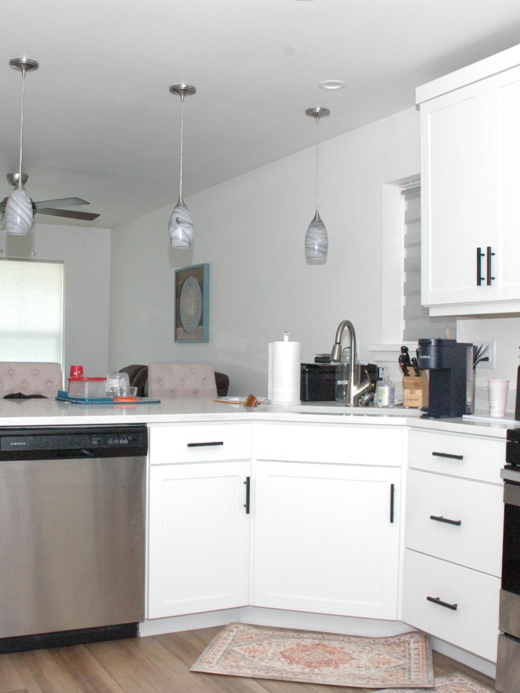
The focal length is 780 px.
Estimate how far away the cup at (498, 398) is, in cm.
309.0
